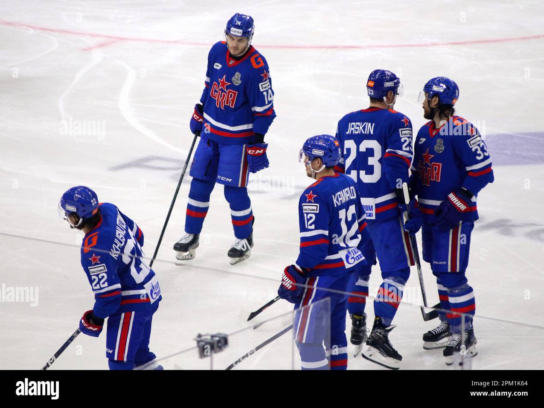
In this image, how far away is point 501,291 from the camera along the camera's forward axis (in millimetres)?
9867

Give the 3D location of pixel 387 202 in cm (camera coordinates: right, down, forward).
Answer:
(63, -1, 869)

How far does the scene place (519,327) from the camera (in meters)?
5.93

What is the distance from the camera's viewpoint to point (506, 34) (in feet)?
74.3

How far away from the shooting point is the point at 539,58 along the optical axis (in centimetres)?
2048

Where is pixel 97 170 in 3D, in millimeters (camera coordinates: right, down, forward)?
(-1487, -286, 13672)

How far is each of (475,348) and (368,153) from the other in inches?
69.1

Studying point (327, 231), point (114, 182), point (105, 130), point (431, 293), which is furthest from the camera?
point (105, 130)

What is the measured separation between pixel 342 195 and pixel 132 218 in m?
4.86

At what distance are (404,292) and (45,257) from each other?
2.86 metres

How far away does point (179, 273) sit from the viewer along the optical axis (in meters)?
7.03

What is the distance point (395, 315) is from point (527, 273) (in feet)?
13.8

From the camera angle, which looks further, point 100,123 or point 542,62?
point 542,62

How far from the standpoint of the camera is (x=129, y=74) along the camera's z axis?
62.0 ft

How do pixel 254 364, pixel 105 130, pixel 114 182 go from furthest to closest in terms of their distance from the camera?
pixel 105 130
pixel 114 182
pixel 254 364

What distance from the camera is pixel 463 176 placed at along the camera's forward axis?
8461 mm

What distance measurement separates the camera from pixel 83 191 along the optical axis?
7.05 meters

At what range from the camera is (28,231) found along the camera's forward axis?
11.3 metres

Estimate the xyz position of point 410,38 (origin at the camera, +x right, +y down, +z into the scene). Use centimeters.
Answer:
(192, -230, 2225)

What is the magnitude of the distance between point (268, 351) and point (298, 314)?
1.74 feet

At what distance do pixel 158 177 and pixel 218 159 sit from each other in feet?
8.84

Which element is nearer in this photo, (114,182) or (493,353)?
(493,353)

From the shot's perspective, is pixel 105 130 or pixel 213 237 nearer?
pixel 213 237
